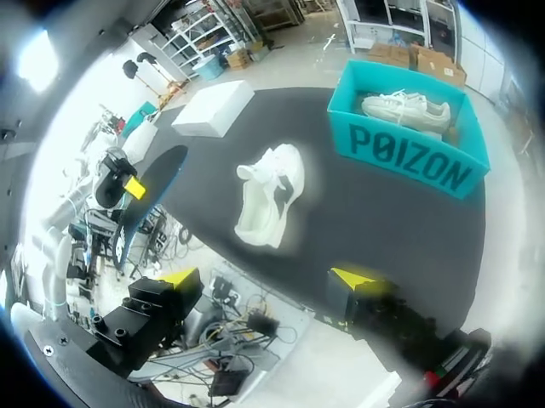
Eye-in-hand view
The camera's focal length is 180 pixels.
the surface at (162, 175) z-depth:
26.5 cm.
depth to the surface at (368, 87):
42.8 cm.
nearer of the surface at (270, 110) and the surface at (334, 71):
The surface at (270, 110).
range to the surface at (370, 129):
30.4 cm.
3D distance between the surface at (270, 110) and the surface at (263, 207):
44.4 cm.
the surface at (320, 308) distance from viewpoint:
34.4 cm.
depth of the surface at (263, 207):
42.4 cm.
